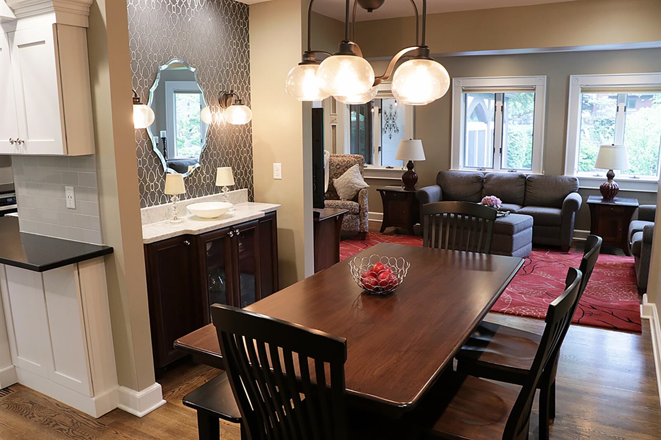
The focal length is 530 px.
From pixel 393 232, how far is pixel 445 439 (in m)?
5.97

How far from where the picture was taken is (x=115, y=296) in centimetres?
284

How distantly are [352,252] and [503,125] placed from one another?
2.97 m

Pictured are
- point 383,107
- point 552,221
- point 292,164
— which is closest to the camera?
point 292,164

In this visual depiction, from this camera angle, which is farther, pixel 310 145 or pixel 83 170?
pixel 310 145

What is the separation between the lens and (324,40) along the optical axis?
17.4ft

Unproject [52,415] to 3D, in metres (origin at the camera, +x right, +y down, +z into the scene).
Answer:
(-1.50, 1.06, 2.86)

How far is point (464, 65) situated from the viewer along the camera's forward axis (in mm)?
7445

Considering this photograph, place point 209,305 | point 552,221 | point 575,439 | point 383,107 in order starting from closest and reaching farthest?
point 575,439, point 209,305, point 552,221, point 383,107

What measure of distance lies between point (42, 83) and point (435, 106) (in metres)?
5.99

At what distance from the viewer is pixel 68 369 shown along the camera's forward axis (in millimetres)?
2900

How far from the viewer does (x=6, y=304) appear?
10.3 ft

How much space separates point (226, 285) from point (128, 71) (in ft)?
4.96

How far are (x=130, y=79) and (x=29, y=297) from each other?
1.38 m

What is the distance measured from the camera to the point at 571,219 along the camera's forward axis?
6363mm

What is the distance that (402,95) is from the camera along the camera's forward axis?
2178 millimetres

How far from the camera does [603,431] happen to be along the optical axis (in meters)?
2.67

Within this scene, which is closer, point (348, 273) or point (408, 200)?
point (348, 273)

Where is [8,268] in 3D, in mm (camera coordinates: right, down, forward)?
(-1863, 279, 3064)

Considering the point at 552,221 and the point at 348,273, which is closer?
the point at 348,273

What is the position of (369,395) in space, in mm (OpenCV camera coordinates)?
(108, 492, 1485)

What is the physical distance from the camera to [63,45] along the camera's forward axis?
2.57 m

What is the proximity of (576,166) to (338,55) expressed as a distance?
19.7ft
